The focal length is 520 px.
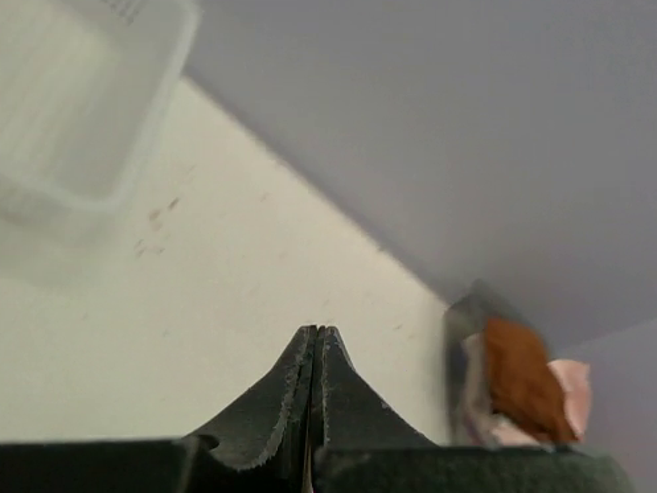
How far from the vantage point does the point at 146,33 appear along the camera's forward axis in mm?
595

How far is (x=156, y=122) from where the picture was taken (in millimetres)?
478

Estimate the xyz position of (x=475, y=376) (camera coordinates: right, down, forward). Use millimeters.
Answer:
(228, 201, 789)

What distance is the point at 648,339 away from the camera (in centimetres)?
95.9

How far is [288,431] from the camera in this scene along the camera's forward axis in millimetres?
81

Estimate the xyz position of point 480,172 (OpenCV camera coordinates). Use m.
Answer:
(0.227, -0.110, 0.761)

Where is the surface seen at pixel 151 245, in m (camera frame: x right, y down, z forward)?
(-0.183, -0.001, 0.541)

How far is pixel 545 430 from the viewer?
2.462 ft

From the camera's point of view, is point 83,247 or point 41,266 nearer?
point 41,266

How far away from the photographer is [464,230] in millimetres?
849

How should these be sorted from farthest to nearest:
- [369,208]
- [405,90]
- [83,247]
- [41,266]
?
1. [369,208]
2. [405,90]
3. [83,247]
4. [41,266]

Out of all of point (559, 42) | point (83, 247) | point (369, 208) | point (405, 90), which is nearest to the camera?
point (83, 247)

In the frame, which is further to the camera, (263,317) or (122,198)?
(263,317)

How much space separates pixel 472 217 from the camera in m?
0.825

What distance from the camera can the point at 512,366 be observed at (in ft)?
2.629

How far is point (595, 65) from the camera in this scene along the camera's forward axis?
62.5 centimetres

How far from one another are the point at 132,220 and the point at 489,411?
1.815 ft

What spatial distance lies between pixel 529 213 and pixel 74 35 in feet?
2.200

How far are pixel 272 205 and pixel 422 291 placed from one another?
34.8 cm

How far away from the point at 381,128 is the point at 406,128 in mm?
35

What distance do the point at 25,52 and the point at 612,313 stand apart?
101.2 centimetres

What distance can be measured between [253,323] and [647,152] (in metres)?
0.590

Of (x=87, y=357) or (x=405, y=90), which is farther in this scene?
(x=405, y=90)
